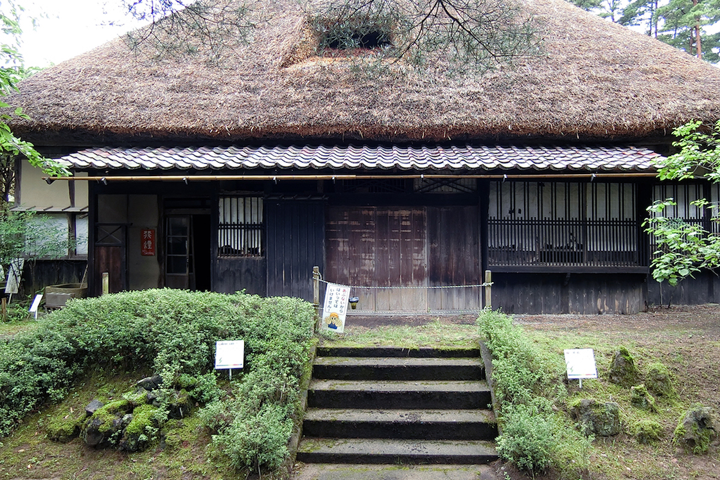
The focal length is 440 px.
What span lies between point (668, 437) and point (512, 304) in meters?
4.12

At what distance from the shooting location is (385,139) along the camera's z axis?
26.8 feet

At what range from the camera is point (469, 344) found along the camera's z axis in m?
5.20

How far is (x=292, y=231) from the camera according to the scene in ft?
26.3

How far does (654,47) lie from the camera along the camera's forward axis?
988 centimetres

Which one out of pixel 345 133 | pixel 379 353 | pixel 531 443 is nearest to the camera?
pixel 531 443

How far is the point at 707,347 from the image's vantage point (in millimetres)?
5110

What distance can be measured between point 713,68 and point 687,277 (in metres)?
4.60

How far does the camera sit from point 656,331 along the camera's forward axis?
241 inches

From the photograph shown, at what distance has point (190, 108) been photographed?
8.50 m

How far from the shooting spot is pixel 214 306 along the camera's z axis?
533cm

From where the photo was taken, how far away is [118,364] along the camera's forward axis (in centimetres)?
502

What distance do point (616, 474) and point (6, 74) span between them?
743cm

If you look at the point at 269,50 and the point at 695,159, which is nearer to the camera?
the point at 695,159

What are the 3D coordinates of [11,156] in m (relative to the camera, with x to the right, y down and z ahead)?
(-7.59, -1.81, 10.12)

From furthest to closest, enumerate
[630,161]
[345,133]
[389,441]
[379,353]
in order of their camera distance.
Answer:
[345,133]
[630,161]
[379,353]
[389,441]

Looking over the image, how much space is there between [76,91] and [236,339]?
23.3 feet

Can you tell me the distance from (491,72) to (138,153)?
679 cm

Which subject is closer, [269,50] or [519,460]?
[519,460]

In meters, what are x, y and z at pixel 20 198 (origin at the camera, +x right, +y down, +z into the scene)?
(-7.03, -0.86, 9.59)

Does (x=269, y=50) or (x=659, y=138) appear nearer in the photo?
(x=659, y=138)

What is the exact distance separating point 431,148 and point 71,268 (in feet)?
25.4

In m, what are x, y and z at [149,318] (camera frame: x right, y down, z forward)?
(-2.37, 0.89, 5.10)
